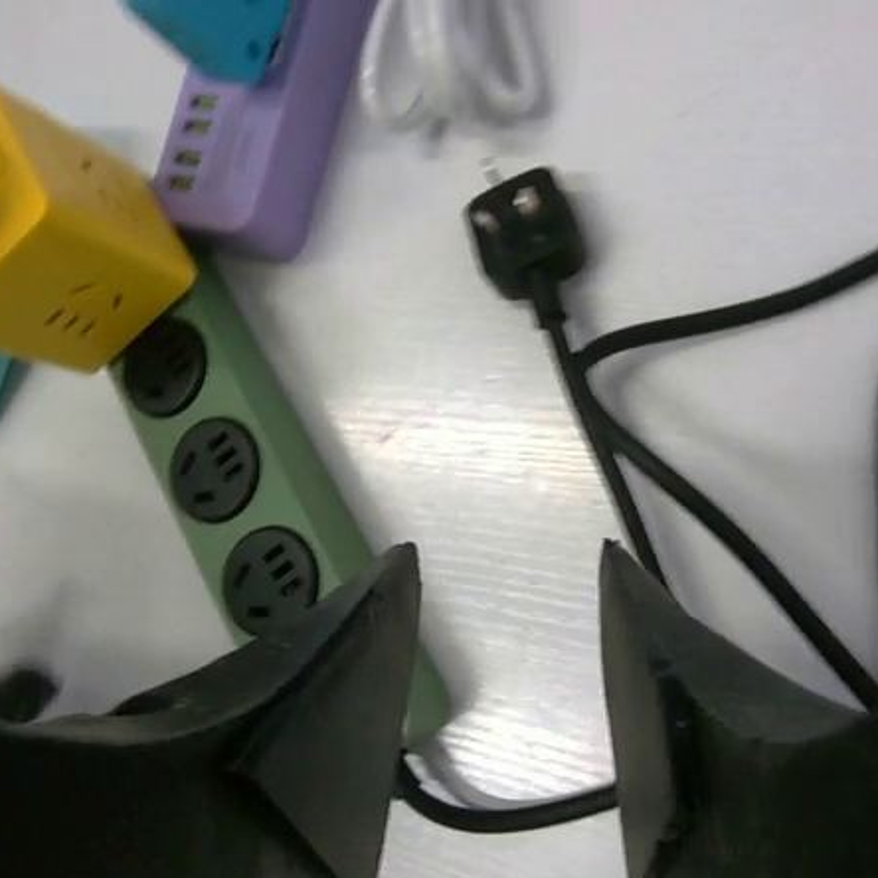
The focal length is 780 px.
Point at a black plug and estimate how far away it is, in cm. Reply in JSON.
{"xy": [528, 238], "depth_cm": 24.5}
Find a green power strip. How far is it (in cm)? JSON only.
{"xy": [269, 528], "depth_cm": 25.2}
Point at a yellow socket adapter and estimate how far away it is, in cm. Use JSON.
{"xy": [80, 262], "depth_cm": 23.8}
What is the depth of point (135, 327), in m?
0.272
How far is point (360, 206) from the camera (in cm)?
29.2
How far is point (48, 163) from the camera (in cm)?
23.1
